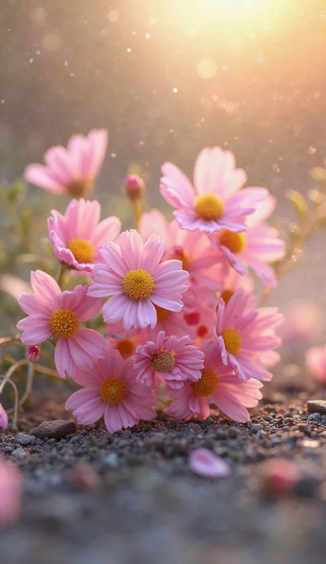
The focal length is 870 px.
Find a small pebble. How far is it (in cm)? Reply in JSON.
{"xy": [54, 429], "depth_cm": 36.0}
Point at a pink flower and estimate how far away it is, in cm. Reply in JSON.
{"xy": [62, 323], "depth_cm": 34.8}
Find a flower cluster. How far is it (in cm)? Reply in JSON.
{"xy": [157, 291], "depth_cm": 34.2}
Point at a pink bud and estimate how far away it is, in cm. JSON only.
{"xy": [279, 476], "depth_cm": 27.6}
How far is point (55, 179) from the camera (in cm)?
42.7
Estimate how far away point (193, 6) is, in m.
0.487
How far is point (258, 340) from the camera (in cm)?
37.6
